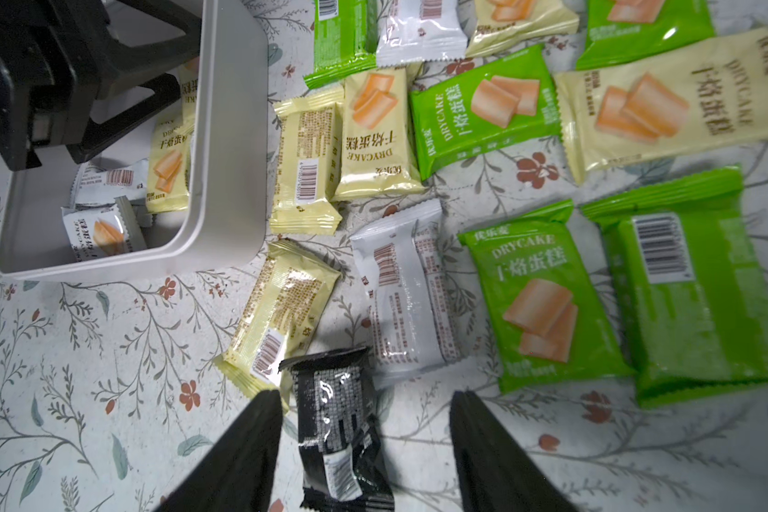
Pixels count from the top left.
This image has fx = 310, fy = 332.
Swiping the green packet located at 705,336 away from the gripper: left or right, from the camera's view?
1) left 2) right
2
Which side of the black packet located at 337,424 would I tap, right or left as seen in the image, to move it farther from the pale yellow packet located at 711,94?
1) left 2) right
2
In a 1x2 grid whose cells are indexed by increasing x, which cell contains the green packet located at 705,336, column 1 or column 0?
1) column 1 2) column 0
1
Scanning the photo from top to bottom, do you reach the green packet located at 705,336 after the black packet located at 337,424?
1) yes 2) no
2
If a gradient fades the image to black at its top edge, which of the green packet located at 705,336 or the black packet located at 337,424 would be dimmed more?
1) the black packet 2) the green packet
2
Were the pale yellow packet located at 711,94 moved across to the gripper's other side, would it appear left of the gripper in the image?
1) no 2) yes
2
